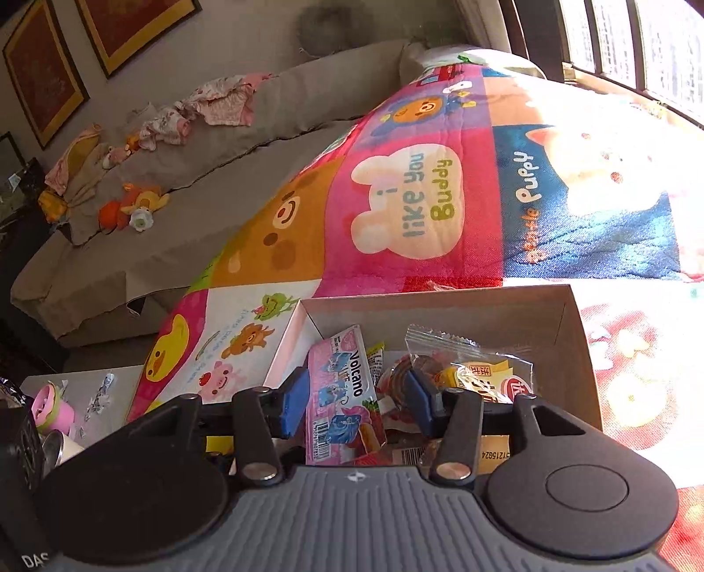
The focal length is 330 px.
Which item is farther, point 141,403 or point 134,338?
point 134,338

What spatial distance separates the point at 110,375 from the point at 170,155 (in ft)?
3.69

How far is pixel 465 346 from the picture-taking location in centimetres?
18.1

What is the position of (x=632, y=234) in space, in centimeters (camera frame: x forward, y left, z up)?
(23.3, -27.0, 6.1)

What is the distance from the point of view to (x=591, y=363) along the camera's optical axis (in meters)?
0.14

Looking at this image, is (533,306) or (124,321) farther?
(124,321)

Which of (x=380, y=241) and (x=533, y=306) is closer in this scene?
(x=533, y=306)

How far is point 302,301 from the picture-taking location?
0.25 metres

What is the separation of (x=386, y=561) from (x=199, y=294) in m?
0.50

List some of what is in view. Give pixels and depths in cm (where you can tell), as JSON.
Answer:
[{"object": "grey sofa", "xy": [185, 175], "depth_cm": 131.8}, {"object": "box", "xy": [577, 352], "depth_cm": 16.5}, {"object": "side table", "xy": [79, 396]}, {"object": "pink Volcano packet", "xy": [341, 396], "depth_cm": 19.9}, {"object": "clear-wrapped packet", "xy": [475, 365]}]

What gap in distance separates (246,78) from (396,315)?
4.341 feet

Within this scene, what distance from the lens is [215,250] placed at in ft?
2.84

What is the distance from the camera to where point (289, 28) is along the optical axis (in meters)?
1.04

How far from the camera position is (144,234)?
108.4 centimetres

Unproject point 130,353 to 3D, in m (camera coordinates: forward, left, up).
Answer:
(1.212, 1.022, -0.254)

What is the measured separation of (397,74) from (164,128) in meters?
1.01

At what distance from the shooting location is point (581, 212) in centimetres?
25.9

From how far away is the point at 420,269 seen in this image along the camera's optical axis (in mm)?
332
